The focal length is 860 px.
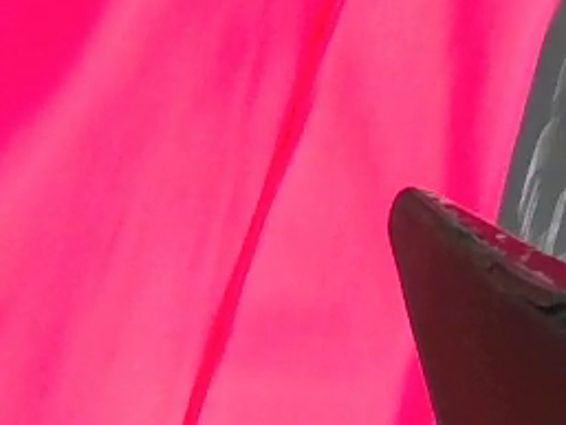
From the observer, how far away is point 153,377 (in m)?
0.312

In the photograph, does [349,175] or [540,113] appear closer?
[349,175]

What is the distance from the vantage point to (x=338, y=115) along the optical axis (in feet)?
1.024

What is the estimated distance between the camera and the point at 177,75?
0.901 ft

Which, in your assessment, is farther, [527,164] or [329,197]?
[527,164]

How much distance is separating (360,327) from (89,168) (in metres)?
0.133

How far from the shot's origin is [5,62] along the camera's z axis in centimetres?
25.0

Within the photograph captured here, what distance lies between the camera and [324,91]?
0.306 m

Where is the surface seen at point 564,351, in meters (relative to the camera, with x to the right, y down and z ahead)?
(0.029, 0.014, 0.098)

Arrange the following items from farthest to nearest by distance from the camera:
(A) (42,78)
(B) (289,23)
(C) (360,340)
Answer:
1. (C) (360,340)
2. (B) (289,23)
3. (A) (42,78)

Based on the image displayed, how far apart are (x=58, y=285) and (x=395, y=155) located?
0.438 ft

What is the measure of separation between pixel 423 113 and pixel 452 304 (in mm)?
206

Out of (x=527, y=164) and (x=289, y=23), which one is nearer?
(x=289, y=23)

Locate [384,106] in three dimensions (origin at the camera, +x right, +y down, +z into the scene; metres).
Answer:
(0.036, -0.039, 0.320)

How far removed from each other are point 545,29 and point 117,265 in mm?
191

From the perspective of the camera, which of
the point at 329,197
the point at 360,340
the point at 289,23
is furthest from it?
the point at 360,340

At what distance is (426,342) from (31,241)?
16.4cm

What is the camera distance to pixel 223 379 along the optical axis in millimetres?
327

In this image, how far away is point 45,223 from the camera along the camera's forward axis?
0.272 meters

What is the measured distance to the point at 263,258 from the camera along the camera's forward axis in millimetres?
317

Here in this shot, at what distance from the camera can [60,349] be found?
29.0 centimetres

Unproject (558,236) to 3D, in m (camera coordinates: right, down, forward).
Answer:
(0.116, 0.009, 0.391)
